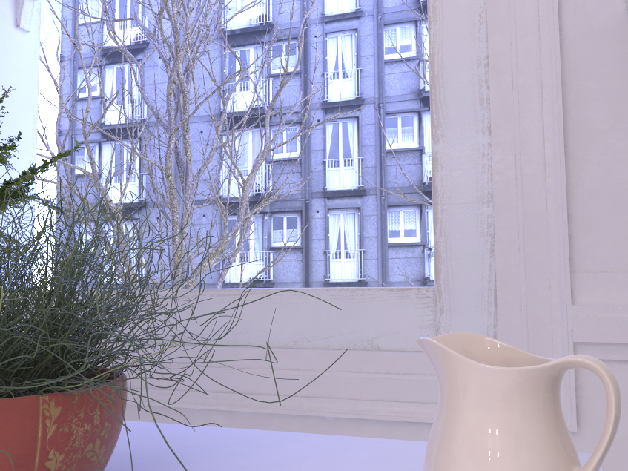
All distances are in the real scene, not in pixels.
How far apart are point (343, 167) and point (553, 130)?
365 centimetres

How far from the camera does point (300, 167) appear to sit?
188 inches

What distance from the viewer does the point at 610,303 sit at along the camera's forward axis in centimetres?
100

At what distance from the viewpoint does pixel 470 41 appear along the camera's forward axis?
114 centimetres

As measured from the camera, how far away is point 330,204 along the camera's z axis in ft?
15.4

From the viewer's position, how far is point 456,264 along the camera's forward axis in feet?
3.68

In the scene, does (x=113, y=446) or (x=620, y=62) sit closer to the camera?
(x=113, y=446)

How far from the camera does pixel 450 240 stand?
3.70 feet

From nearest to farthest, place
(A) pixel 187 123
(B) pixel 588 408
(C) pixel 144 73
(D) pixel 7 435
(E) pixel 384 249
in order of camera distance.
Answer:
(D) pixel 7 435, (B) pixel 588 408, (A) pixel 187 123, (E) pixel 384 249, (C) pixel 144 73

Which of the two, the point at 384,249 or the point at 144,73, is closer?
the point at 384,249

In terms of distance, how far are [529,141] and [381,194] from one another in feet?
11.5

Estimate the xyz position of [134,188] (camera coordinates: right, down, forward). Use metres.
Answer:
(-1.43, -0.38, 5.23)

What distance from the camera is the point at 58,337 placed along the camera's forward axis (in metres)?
0.53

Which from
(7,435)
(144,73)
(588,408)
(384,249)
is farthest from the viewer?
(144,73)

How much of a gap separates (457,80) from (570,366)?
2.57ft

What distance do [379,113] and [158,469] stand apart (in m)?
4.13

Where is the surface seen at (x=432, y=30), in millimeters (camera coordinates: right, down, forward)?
(210, -363, 1164)

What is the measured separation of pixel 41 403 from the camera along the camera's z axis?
509mm

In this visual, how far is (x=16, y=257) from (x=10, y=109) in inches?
45.2

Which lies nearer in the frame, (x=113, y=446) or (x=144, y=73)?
(x=113, y=446)

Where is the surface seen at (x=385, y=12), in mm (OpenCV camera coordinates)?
(506, -1581, 4654)

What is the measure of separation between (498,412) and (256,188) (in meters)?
4.49

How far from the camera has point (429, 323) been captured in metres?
1.13
